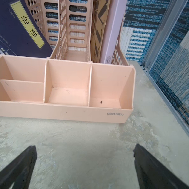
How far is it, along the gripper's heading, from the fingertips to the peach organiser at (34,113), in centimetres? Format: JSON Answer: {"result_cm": 9.8}
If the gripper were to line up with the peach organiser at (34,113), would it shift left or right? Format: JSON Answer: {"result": "left"}
